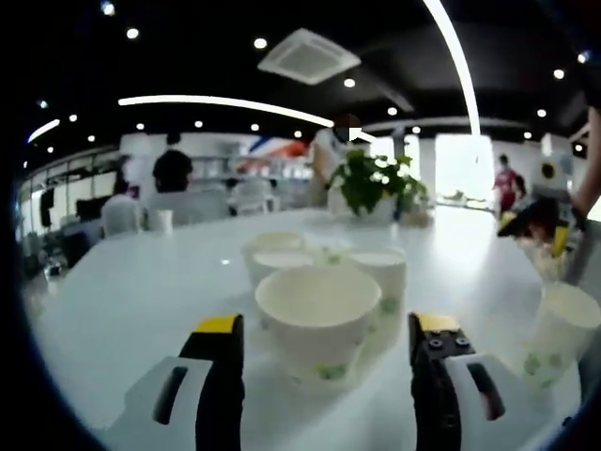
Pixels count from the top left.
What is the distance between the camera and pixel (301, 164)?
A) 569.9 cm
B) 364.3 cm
A
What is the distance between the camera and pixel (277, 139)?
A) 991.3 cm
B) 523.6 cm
B
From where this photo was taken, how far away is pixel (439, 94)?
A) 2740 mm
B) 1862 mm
A
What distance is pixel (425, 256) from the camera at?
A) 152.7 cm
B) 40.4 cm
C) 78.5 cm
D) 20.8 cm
B
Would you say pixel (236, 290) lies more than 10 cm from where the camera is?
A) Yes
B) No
A
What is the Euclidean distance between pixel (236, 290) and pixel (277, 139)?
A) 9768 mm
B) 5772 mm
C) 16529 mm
B
